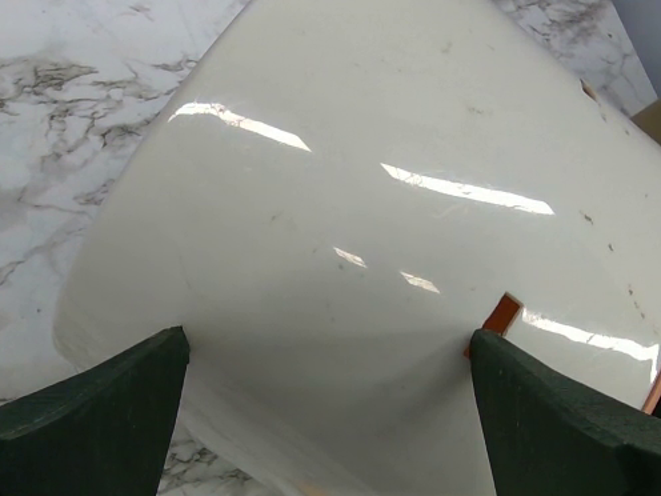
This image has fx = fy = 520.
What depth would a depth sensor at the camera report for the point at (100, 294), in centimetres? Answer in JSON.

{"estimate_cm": 15.4}

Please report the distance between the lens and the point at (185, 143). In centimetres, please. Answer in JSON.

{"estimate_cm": 14.4}

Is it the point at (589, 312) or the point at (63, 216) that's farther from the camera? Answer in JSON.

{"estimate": "point at (63, 216)"}

